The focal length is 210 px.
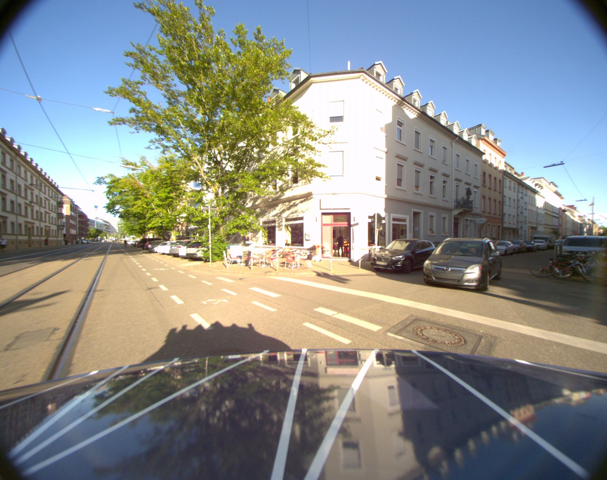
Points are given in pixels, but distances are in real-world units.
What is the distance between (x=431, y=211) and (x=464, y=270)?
586 inches

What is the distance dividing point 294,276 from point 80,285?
7994 mm

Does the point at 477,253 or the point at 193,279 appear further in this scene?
the point at 193,279

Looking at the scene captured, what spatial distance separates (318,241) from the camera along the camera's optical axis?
599 inches

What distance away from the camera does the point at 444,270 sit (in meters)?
6.65

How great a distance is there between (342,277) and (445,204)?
1683cm

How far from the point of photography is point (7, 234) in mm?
29587

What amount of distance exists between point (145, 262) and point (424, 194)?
23251mm

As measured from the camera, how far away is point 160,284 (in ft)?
26.7

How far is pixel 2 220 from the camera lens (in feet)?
92.9

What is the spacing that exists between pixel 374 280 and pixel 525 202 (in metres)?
49.5

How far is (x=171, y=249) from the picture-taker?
60.1 feet

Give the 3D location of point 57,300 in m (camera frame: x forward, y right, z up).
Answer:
(5.96, -6.92, -1.62)

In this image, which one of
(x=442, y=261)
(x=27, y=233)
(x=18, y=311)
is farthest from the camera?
(x=27, y=233)

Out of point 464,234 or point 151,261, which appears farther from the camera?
point 464,234

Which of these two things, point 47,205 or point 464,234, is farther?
point 47,205

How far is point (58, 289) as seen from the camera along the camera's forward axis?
23.6ft

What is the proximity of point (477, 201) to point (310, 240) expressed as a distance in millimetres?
24663

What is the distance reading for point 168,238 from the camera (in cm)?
5291

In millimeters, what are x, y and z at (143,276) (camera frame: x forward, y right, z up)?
(9850, -7463, -1597)

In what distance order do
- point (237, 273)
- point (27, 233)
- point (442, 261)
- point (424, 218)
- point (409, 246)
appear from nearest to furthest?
1. point (442, 261)
2. point (237, 273)
3. point (409, 246)
4. point (424, 218)
5. point (27, 233)

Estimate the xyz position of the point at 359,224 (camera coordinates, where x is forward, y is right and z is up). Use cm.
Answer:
(1383, 356, 116)

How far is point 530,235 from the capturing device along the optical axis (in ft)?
140
